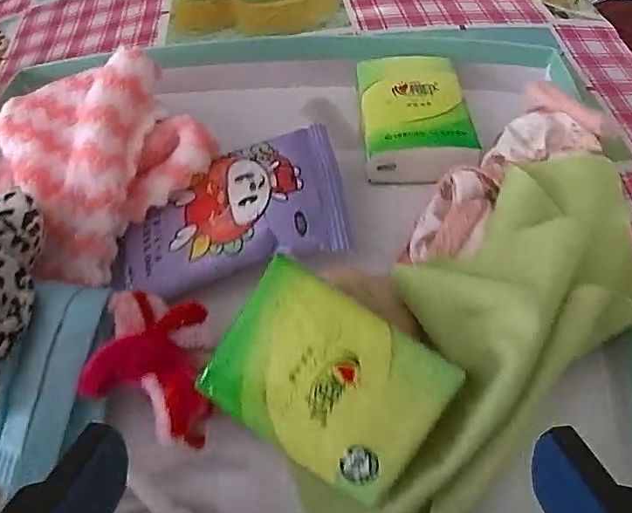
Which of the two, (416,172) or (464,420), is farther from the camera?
(416,172)

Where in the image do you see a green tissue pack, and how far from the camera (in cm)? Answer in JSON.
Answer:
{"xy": [329, 374], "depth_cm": 14.3}

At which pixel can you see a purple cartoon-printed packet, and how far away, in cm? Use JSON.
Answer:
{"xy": [246, 213], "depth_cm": 18.9}

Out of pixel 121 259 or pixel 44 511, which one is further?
pixel 121 259

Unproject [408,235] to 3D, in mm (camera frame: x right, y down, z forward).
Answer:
(37, -9, 212)

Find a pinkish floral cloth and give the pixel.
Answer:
(499, 169)

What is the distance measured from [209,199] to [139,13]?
0.21 metres

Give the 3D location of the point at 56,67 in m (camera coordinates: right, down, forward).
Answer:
(-0.142, -0.105, 0.257)

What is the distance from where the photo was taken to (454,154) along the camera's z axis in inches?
8.34

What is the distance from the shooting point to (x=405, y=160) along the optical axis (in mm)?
214

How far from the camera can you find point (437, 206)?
0.643 ft

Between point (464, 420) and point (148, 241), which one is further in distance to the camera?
point (148, 241)

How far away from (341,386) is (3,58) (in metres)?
0.35

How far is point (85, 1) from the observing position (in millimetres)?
350

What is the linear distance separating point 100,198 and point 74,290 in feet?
0.12

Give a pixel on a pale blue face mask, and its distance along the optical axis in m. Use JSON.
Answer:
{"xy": [45, 370], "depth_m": 0.161}

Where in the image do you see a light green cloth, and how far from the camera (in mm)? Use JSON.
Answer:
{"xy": [525, 309], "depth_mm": 141}

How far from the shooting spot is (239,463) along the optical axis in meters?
0.17

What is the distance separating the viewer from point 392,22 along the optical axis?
29.9 cm

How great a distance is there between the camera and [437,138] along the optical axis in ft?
0.69

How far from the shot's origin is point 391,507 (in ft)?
0.46

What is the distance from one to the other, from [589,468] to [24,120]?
0.25 meters
